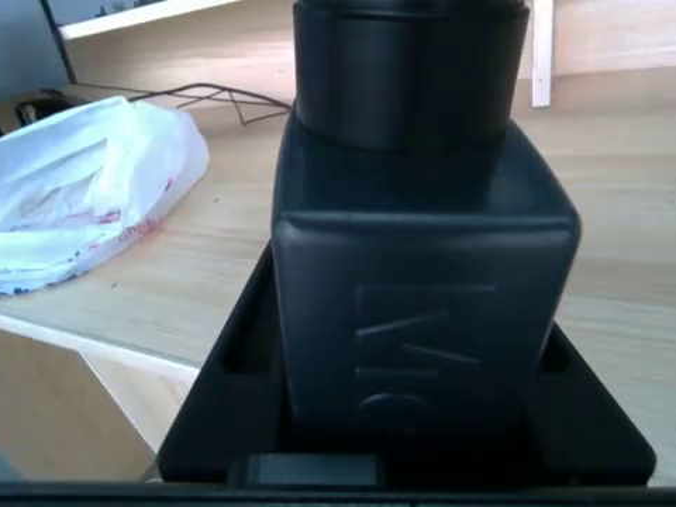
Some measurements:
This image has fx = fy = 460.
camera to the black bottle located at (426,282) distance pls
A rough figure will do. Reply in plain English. The camera depth at the black bottle located at (426,282) is 6 centimeters.
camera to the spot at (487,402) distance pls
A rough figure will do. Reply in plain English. The camera depth at the spot at (487,402) is 7 centimeters.
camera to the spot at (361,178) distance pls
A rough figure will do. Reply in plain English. The camera depth at the spot at (361,178) is 6 centimeters.
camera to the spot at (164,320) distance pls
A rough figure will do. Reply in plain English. The camera depth at the spot at (164,320) is 32 centimeters.
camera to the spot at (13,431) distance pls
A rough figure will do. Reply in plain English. The camera depth at the spot at (13,431) is 85 centimeters.
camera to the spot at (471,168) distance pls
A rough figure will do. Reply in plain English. The camera depth at the spot at (471,168) is 6 centimeters.
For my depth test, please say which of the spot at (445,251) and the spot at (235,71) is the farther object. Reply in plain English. Comparing how far the spot at (445,251) and the spot at (235,71) are from the camera, the farther is the spot at (235,71).
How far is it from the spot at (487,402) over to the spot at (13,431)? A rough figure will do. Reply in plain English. The distance of the spot at (487,402) from the spot at (13,431) is about 105 centimeters.
